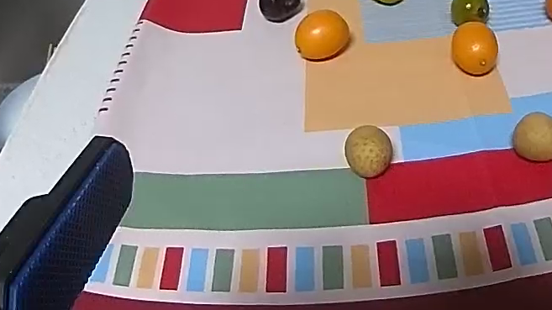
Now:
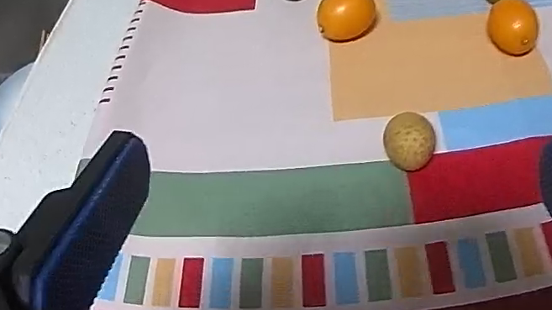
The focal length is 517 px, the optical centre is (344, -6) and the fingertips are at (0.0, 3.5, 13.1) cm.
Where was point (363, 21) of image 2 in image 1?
[337, 42]
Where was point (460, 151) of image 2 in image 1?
[415, 161]
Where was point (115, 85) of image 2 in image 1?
[113, 96]
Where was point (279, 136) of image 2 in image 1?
[255, 144]
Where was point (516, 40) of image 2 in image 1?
[475, 62]
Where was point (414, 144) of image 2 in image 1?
[370, 154]
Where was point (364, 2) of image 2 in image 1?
[338, 25]
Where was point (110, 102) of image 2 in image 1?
[108, 111]
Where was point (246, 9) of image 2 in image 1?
[234, 29]
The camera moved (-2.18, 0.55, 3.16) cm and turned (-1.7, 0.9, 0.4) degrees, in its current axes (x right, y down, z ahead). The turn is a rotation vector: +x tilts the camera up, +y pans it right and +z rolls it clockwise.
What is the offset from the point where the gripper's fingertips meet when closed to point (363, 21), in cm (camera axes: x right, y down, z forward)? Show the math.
Match in image 1: (337, 42)
Lens distortion: small
Without the rotation = (337, 42) rotated by (1.7, -0.9, -0.4) degrees = (329, 27)
Shift in x = 329 − 363 = -34 px
Pixels from centre = 329 − 344 = -15 px
Depth = (focal length × move right − pixels from centre × move ahead) / shift = (517 × (-2.18) − (-15) × 3.16) / (-34) = (-1127.06 − (-47.4)) / (-34) = -1079.66 / (-34) = 31.8 cm
Right of the camera = (x − centre x) × depth / focal length = (363 − 344) × 31.8 / 517 = 1.2 cm
Down from the camera = (y − centre y) × depth / focal length = (21 − (-6)) × 31.8 / 517 = 1.7 cm
From the fingertips = (right, down, depth) − fingertips = (1.2, 1.7, 31.8) − (0.0, 3.5, 13.1) = (1.2, -1.8, 18.7) cm
Would closing now pinch that exact spot? no
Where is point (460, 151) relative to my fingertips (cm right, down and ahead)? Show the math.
Match in image 1: (415, 161)
Lens distortion: small
Without the rotation = (415, 161) rotated by (1.7, -0.9, -0.4) degrees = (407, 143)
Shift in x = 407 − 460 = -53 px
Pixels from centre = 407 − 344 = 63 px
Depth = (focal length × move right − pixels from centre × move ahead) / shift = (517 × (-2.18) − 63 × 3.16) / (-53) = (-1127.06 − 199.08) / (-53) = -1326.14 / (-53) = 25.0 cm
Right of the camera ≈ 5.9 cm
Down from the camera ≈ 8.0 cm
From the fingertips = (right, down, depth) − fingertips = (5.9, 8.0, 25.0) − (0.0, 3.5, 13.1) = (5.9, 4.5, 11.9) cm
Would closing now pinch that exact spot? no
